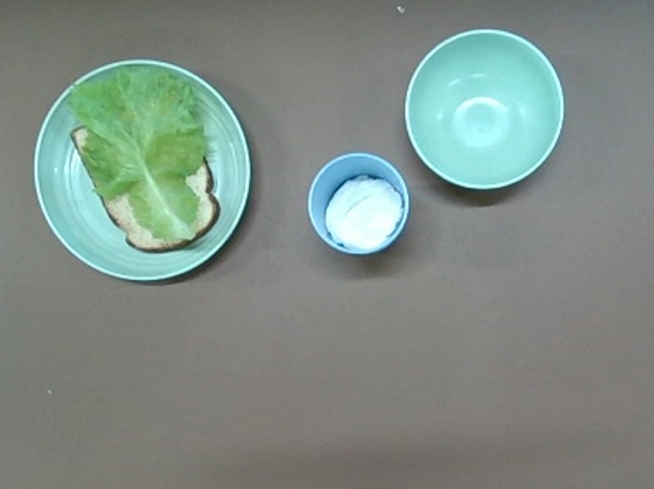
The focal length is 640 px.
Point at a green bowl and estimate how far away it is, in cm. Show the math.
Position in the image: (483, 102)
Edge pixels: (484, 30), (484, 188)
Size in the image = 188 - 30 = 158 px
Physical size ≈ 13.2 cm
Distance from the camera = focal length * physical size / size in the image = 640 * 13.2 / 158 = 53.5 cm
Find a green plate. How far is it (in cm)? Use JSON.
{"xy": [73, 209], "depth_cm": 59.3}
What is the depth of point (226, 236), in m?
0.584
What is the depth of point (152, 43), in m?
0.597
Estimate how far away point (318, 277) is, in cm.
60.7
